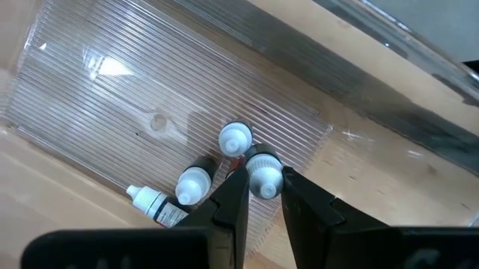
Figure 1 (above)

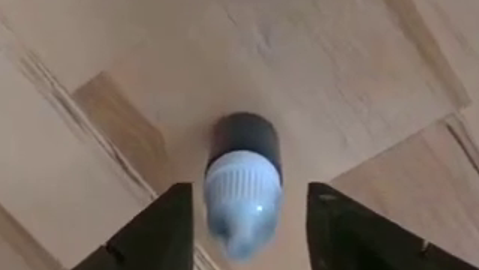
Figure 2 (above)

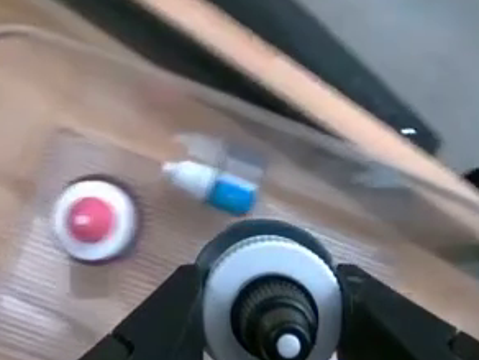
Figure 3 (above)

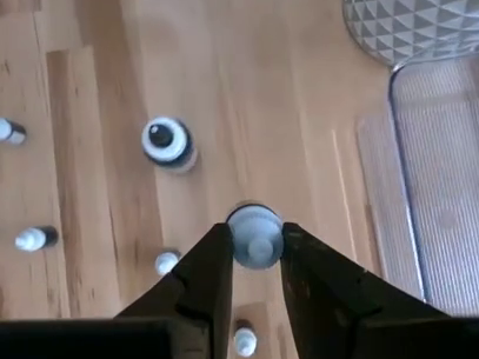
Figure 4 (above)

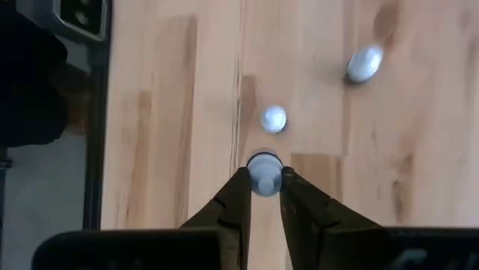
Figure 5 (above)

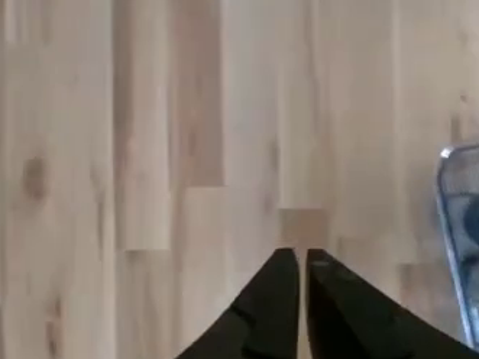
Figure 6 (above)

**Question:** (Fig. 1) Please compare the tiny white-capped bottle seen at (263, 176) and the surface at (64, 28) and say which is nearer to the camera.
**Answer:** The tiny white-capped bottle seen at (263, 176).

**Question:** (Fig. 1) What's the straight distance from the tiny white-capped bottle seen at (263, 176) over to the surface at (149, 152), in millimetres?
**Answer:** 104 mm.

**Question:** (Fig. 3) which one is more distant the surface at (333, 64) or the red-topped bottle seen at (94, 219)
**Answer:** The surface at (333, 64).

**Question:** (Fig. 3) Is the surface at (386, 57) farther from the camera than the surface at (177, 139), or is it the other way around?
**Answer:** The surface at (386, 57).

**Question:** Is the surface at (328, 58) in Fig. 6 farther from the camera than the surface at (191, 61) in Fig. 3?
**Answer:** Yes.

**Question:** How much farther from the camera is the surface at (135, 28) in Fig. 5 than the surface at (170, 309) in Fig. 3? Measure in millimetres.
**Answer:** 155 mm.

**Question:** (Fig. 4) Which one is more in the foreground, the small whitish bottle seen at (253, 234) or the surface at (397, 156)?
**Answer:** The small whitish bottle seen at (253, 234).

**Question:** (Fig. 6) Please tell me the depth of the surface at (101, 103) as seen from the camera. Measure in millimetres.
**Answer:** 378 mm.

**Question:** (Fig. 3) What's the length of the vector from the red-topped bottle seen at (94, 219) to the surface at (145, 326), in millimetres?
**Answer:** 103 mm.

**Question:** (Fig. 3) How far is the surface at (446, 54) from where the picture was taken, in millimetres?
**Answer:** 1250 mm.

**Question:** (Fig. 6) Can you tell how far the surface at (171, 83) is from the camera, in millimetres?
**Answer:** 374 mm.

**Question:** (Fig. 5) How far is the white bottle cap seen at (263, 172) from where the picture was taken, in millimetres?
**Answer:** 104 mm.

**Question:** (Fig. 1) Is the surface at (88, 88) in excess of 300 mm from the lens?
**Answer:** No.

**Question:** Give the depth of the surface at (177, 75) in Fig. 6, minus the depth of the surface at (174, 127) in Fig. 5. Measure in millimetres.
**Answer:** 152 mm.

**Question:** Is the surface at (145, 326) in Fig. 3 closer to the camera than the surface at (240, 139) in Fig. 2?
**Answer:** Yes.

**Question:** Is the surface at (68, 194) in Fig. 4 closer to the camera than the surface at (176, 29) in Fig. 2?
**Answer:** No.

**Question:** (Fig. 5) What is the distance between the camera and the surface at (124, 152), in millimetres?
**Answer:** 235 mm.

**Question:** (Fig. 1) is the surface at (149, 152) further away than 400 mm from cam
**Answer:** No.

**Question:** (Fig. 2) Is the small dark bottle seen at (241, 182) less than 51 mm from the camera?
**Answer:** No.

